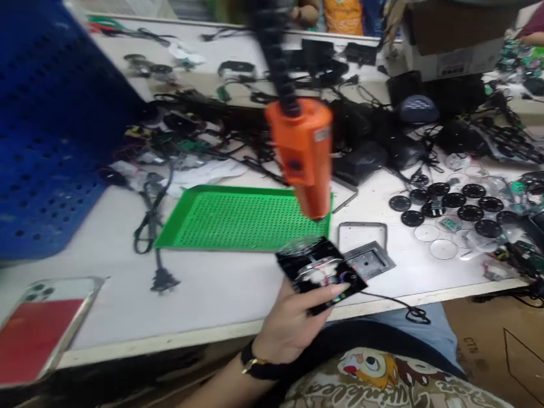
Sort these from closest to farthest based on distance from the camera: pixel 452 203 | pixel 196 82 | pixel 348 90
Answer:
pixel 452 203, pixel 348 90, pixel 196 82

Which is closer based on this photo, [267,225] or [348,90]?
[267,225]

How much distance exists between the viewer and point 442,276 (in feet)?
0.87

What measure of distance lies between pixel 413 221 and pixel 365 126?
29.1 cm

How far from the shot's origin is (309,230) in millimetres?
386

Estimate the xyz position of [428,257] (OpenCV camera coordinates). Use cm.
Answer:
(24.2, 11.8, 28.2)

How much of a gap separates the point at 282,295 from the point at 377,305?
14.4 centimetres

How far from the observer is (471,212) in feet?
0.93

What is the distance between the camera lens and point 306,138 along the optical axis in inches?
4.99

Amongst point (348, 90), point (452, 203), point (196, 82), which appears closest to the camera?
point (452, 203)

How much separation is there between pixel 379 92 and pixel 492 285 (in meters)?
0.76

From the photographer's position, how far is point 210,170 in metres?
0.52

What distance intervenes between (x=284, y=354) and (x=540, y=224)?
0.34 metres

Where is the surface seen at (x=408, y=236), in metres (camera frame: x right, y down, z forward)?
(0.227, 0.075, 0.322)

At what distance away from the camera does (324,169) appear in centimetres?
16.9

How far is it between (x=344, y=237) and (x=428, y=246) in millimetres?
153

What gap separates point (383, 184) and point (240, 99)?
457 mm

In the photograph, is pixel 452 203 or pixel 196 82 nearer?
pixel 452 203

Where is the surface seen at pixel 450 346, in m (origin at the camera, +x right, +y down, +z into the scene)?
(0.327, 0.385, 0.299)

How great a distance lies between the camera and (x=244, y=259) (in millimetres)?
383

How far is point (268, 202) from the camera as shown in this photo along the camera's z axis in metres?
0.45

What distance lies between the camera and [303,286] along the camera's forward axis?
0.827 feet
